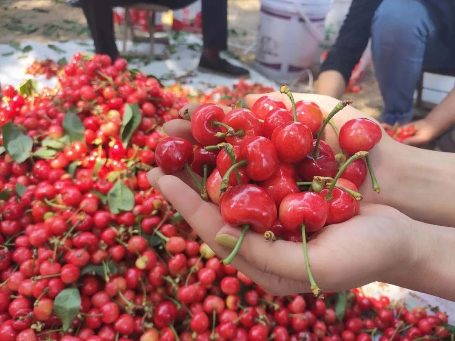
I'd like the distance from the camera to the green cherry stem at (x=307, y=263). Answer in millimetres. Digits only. 242
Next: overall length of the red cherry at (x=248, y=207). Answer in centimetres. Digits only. 2.7
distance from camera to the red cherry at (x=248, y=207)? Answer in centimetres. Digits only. 25.3
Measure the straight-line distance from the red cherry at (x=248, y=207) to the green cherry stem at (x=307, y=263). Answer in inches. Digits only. 1.4
